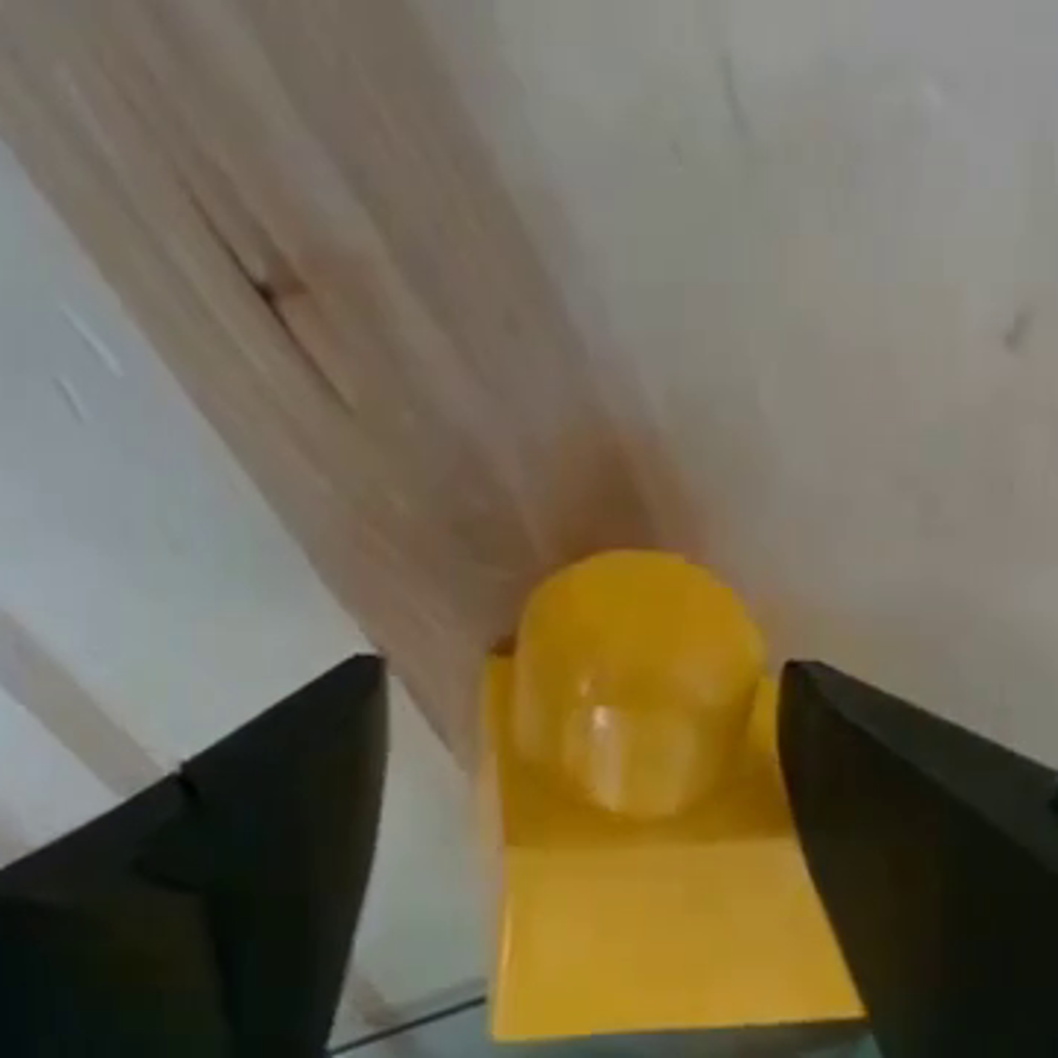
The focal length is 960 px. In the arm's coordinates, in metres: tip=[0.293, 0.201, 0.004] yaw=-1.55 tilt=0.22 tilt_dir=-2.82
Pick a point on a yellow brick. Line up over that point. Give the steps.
Yellow brick: pixel (645, 794)
Spot straight below the gripper: (587, 695)
Gap right in the picture ≈ 0.004 m
Gap up in the picture ≈ -0.004 m
Picture right, in the arm's axes = (cos(yaw), sin(yaw)) = (cos(-1.55), sin(-1.55)) = (0.021, -1.000)
Picture up, in the arm's axes = (-sin(yaw), cos(yaw)) = (1.000, 0.021)
Move = gap right × picture right + gap up × picture up = 0.004 × (0.021, -1.000) + (-0.004) × (1.000, 0.021) = (-0.004, -0.004) m
Target = tip + move = (0.293, 0.201) + (-0.004, -0.004) = (0.289, 0.197) m
Length of the move = √((-0.004)² + (-0.004)²) = 0.006 m
Lined up to begin with (within 0.02 m)? 0.006 < 0.02, so yes
